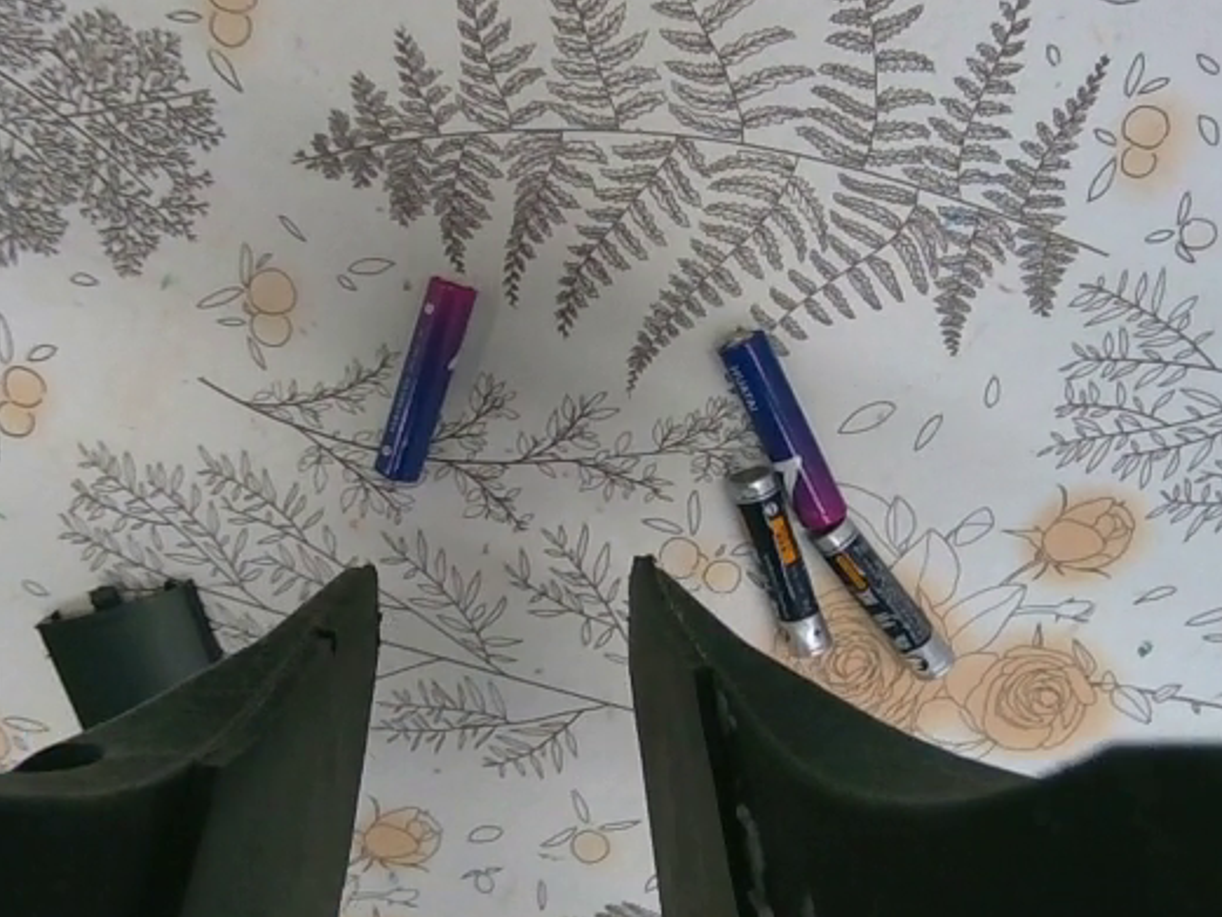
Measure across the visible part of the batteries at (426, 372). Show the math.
Real size ≈ 4.2 cm
Edge pixels: (394, 479), (455, 282)
Size in the image = √((455 - 394)² + (479 - 282)²) = 206 px
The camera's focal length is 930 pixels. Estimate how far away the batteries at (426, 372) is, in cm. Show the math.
Distance from the camera = focal length · real size / size in the image = 930 · 4.2 / 206 = 19.0 cm
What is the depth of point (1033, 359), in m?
0.190
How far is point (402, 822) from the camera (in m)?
0.224
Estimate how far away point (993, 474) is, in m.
0.196
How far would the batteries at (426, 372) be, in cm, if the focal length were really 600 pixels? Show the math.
Distance from the camera = focal length · real size / size in the image = 600 · 4.2 / 206 = 12.2 cm
